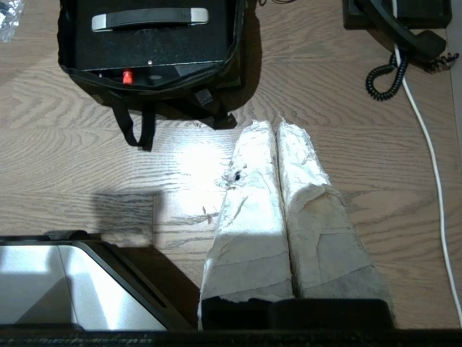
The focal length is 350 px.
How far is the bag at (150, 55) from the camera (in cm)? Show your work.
Physical size ~ 30.6 cm
Opposite edges: (59, 55), (243, 55)
Size in pixels = 243 - 59 = 184 px
Distance = focal length * physical size / size in pixels = 350 * 30.6 / 184 = 58.2 cm
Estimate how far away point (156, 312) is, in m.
0.43
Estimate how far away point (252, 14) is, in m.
0.75
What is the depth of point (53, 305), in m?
0.41
